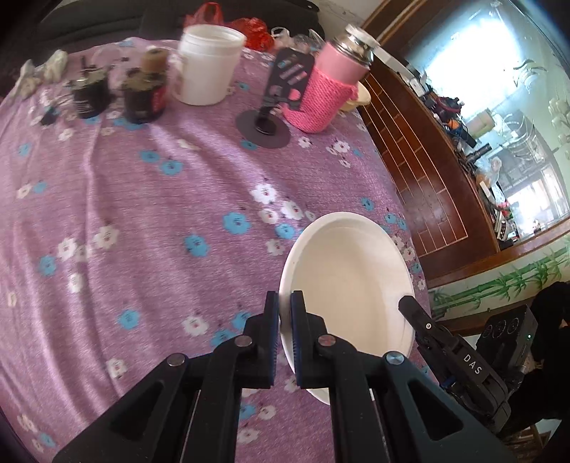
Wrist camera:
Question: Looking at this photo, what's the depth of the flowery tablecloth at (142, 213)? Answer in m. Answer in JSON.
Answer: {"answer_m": 0.175}

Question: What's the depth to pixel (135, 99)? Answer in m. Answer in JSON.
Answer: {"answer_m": 0.167}

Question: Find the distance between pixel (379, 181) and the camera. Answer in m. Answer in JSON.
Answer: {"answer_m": 0.323}

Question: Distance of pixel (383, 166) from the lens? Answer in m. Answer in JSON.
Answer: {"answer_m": 0.364}

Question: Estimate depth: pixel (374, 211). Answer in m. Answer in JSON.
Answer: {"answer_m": 0.310}

